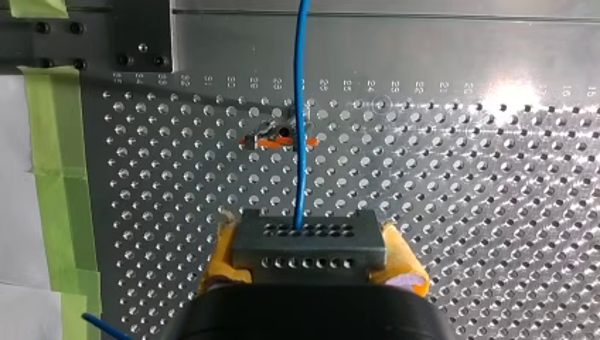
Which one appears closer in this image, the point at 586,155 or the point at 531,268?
the point at 586,155

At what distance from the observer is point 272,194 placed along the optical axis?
0.388 meters

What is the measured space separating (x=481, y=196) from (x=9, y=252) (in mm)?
452

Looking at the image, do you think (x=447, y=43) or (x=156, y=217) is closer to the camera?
(x=447, y=43)

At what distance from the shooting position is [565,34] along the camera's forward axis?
1.121ft

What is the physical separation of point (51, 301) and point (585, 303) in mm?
516

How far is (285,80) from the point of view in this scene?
0.364 metres

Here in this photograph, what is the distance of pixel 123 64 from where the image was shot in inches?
14.27

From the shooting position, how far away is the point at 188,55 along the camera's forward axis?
0.363 meters

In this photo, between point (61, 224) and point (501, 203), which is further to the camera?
point (61, 224)

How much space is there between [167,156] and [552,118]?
0.334 m

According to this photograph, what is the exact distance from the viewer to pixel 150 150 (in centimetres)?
38.5

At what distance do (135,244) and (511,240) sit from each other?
349mm

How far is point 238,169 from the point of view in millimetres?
385

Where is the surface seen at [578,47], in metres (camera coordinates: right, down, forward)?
(0.222, -0.108, 0.343)

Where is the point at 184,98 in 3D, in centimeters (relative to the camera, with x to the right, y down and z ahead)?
(-10.2, -7.3, 37.2)

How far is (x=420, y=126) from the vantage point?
1.202 feet
